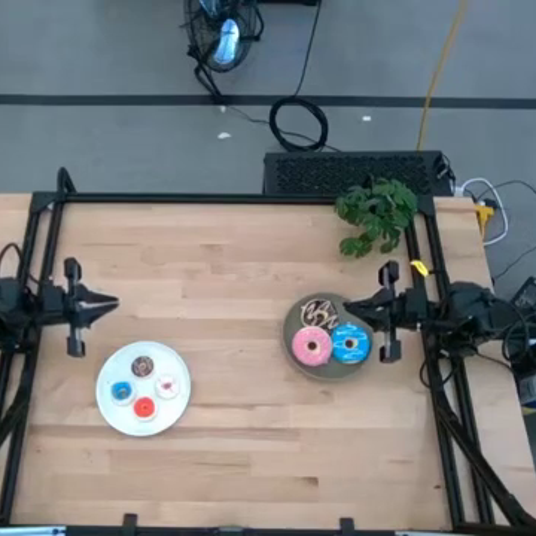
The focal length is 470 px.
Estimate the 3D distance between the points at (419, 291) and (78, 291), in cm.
60.4
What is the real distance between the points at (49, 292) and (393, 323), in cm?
60.5
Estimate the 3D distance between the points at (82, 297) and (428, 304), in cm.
62.7
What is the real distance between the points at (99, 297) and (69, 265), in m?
0.079
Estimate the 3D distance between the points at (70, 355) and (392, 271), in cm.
59.7
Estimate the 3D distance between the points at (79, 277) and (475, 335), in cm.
73.7
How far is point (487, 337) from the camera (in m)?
0.856
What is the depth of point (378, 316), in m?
0.850
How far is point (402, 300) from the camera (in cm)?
85.4
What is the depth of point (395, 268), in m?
0.870
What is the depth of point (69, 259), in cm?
87.5
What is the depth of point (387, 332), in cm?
85.9
